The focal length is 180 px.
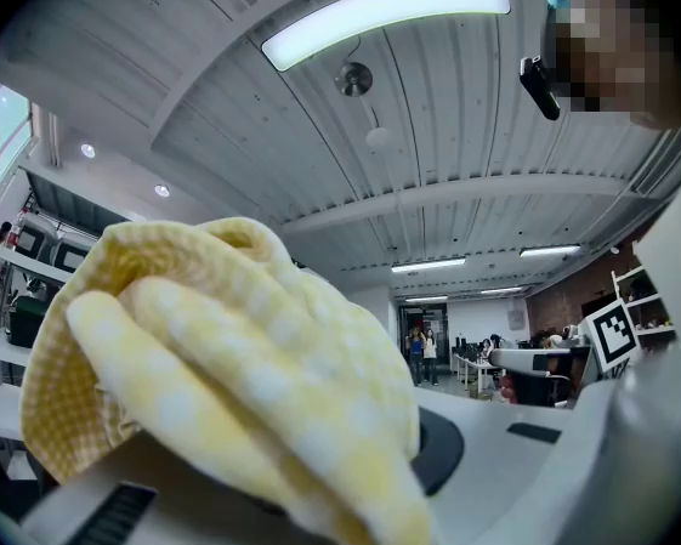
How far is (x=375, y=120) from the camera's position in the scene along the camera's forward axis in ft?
3.410

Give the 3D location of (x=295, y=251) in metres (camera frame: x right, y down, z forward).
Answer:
(-0.749, -0.350, 2.996)

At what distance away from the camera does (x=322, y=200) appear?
218.8cm

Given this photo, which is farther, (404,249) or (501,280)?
(501,280)

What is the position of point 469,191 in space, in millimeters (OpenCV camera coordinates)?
(1328, -852, 1614)

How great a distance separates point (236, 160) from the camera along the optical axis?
154.2 cm

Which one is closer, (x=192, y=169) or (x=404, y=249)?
(x=192, y=169)

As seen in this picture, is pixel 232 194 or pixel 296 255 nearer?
pixel 232 194

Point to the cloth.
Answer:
(232,370)

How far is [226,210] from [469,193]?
8.800 ft

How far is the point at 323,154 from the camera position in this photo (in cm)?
156.1

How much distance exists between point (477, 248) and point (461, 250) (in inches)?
11.92

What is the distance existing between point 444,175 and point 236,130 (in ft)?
6.744

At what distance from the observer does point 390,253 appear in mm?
3400

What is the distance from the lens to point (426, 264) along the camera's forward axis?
275.4 cm

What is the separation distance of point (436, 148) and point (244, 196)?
214.8cm

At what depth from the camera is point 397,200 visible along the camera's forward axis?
72.69 inches

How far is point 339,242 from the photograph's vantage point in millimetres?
3129
